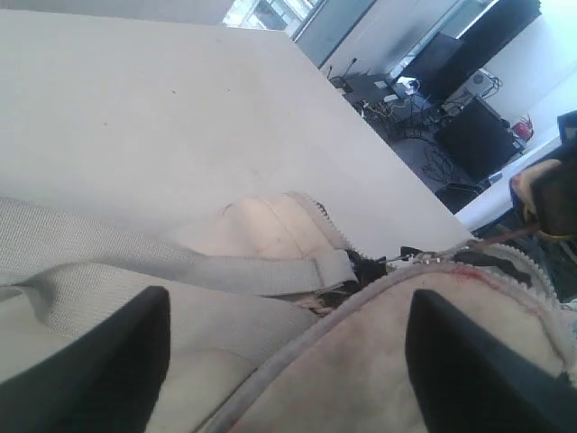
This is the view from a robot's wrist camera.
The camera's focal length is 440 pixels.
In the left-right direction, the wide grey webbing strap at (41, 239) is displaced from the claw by 133 millimetres to the left.
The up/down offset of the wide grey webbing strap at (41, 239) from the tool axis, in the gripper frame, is 33 millimetres down.
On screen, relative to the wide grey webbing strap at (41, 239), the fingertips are lower.
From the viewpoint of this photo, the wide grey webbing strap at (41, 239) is 238 millimetres away.
